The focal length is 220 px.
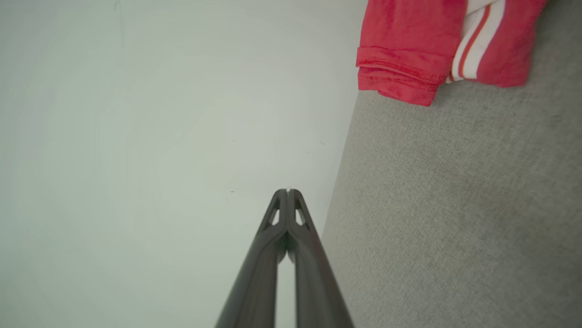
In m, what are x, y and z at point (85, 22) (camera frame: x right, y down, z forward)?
(-0.383, -0.264, 0.398)

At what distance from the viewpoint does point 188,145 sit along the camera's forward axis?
1.494ft

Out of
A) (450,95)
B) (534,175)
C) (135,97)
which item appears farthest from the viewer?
(135,97)

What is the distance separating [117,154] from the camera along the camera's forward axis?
0.453m

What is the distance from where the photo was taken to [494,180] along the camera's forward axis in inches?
5.17

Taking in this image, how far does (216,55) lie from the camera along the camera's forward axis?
0.419 m

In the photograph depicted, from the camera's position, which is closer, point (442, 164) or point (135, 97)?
point (442, 164)

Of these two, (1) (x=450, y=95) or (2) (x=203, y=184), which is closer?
(1) (x=450, y=95)

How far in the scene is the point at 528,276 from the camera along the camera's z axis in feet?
0.351

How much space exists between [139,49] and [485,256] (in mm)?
560

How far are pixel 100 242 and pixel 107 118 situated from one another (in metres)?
0.288

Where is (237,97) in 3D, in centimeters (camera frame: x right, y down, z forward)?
(-10.4, -12.9, 44.1)

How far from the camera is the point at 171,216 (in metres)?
0.487

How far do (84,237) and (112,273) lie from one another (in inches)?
4.28

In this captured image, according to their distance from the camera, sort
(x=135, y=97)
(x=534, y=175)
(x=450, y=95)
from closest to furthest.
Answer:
(x=534, y=175)
(x=450, y=95)
(x=135, y=97)

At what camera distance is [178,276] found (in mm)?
527

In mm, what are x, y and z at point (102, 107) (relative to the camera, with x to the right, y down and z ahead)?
(-374, -111, 436)

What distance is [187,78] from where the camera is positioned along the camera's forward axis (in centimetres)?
42.5

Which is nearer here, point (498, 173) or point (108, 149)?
point (498, 173)

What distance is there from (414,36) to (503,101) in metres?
0.067

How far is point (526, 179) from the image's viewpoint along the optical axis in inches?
4.47

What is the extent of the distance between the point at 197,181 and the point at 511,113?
19.00 inches

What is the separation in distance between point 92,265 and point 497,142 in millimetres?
761
